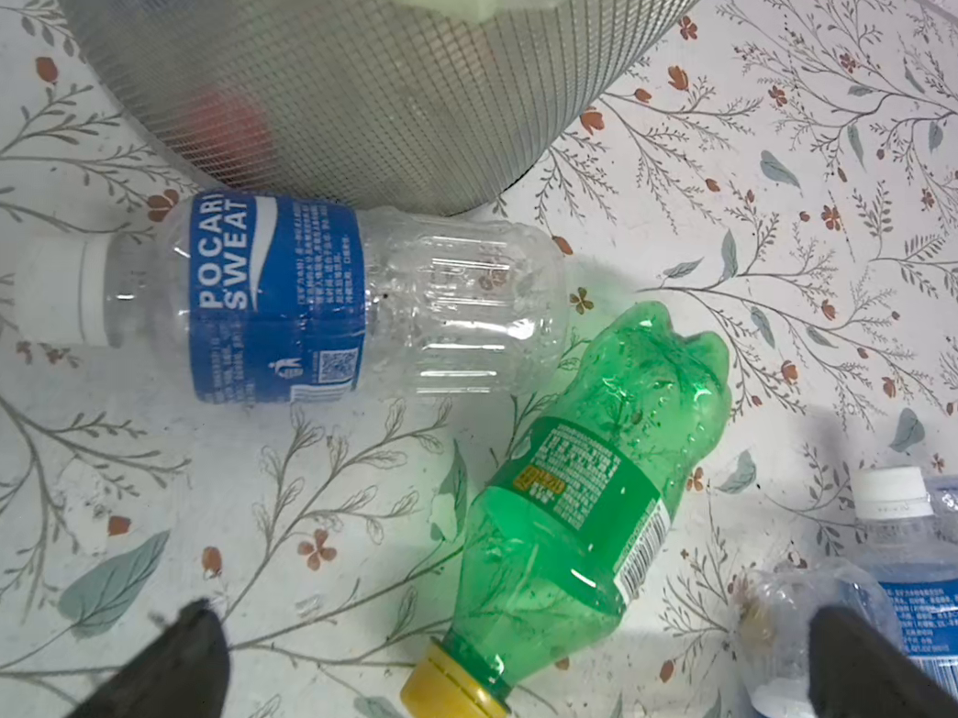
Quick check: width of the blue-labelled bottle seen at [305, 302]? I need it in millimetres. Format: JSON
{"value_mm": 56}
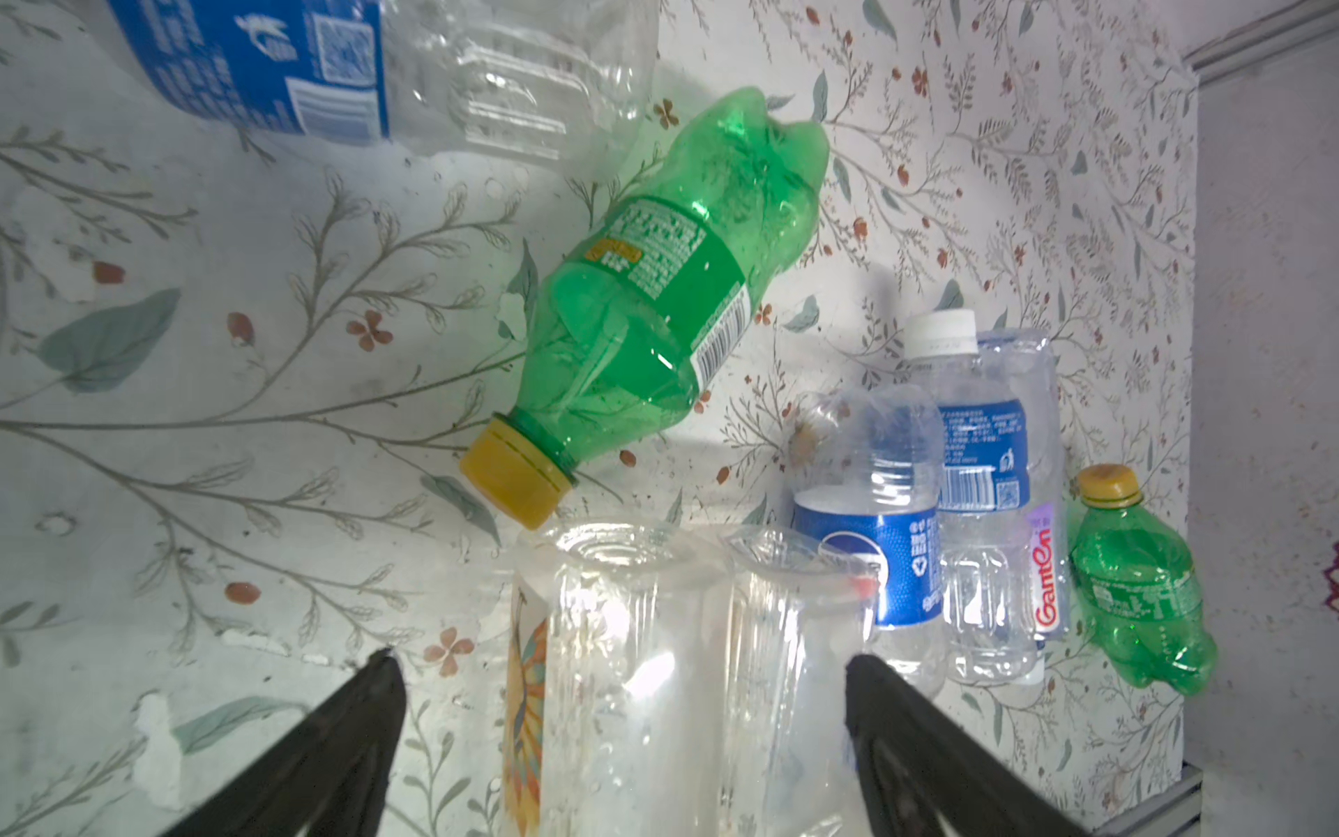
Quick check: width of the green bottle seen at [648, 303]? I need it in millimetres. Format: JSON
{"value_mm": 53}
